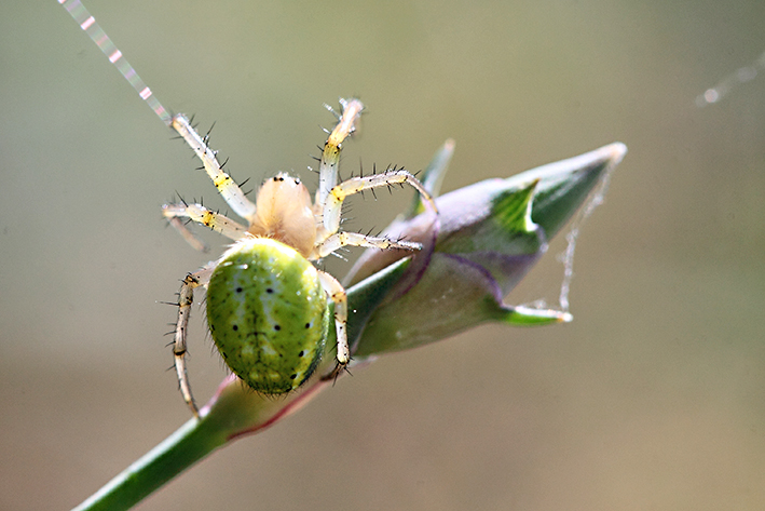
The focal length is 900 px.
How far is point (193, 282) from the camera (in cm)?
3.6
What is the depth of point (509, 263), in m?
0.035
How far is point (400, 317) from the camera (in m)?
0.033
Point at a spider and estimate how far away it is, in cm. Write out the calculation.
Location: (276, 267)
Opposite edges: (196, 414), (341, 101)
Span in the image = √((341 − 196)² + (414 − 101)²) = 345 px
True span ≈ 1.2 cm
Distance = focal length × true span / span in the image = 900 × 1.2 / 345 = 3.1 cm
